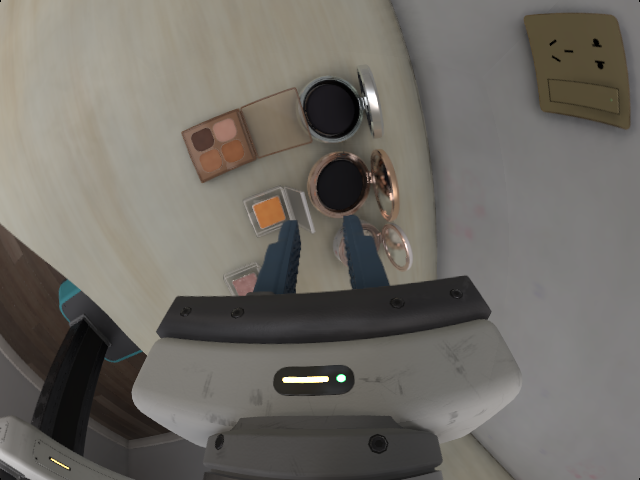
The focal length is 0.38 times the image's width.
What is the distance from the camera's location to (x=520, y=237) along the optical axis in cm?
20.6

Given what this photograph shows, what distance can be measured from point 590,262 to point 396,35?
32.9 cm

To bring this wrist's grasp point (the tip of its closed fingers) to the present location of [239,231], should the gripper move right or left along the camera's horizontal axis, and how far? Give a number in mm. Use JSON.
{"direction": "left", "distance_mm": 83}

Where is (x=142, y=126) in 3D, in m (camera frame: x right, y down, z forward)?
(-0.161, -0.103, 0.159)

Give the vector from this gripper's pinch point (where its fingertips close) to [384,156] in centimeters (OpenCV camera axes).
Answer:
(5.4, -6.5, 2.9)

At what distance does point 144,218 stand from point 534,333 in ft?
1.58

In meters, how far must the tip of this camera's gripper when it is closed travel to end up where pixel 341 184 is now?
0.10

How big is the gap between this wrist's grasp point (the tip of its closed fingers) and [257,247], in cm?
11.0

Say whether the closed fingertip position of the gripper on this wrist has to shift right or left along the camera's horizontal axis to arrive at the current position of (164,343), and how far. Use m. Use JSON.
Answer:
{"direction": "left", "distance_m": 0.050}

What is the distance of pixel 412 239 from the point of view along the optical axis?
33.7 cm

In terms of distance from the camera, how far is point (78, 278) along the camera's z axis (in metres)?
0.17

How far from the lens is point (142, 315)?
220mm

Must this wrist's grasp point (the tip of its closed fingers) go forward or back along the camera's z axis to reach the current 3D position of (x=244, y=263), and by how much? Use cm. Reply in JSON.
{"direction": "forward", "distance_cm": 8.6}

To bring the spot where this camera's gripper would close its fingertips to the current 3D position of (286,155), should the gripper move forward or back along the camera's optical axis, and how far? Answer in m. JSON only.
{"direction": "forward", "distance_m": 0.061}

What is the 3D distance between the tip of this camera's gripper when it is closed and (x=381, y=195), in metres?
0.10

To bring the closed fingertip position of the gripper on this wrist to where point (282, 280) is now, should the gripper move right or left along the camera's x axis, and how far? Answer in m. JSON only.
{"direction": "left", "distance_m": 0.018}

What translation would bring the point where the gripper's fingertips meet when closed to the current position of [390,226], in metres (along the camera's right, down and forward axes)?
(0.075, -0.008, 0.088)

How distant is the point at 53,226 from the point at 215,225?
198 millimetres

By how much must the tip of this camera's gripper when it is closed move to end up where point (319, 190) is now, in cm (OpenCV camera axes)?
(-0.1, -4.3, 7.5)

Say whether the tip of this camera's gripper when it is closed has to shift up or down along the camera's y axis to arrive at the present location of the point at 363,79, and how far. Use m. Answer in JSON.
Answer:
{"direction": "up", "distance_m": 0.115}
